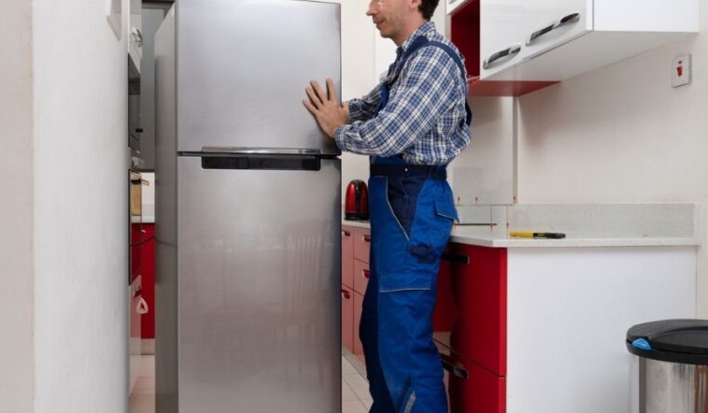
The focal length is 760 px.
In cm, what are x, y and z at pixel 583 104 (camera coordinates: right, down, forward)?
(85, -38, 290)

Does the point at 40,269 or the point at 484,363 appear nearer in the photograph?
the point at 40,269

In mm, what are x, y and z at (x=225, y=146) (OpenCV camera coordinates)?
(-405, -190, 2394)

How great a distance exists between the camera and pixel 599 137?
2.78 metres

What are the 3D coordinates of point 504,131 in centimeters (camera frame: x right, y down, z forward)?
(69, -34, 354)

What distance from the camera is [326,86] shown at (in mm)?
2501

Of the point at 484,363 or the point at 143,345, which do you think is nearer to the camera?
the point at 484,363

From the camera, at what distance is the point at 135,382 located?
3.79 meters

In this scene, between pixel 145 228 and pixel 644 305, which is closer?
pixel 644 305

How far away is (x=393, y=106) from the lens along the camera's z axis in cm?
229

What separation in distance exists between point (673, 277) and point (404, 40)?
1109 millimetres

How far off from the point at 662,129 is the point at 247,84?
130 centimetres

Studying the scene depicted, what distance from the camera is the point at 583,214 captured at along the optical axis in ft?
9.16

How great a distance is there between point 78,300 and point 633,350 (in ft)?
4.36

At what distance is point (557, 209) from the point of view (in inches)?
117

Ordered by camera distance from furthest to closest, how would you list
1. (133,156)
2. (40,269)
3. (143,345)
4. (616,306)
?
1. (143,345)
2. (133,156)
3. (616,306)
4. (40,269)

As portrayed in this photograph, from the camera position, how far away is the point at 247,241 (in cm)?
242

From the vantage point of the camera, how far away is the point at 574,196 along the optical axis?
292cm

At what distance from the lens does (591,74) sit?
285cm

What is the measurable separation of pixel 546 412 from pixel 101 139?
4.67 ft

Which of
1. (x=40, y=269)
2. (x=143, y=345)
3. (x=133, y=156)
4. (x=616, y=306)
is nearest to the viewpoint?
(x=40, y=269)

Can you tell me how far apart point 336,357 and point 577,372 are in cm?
77

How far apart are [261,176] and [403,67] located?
0.57 m
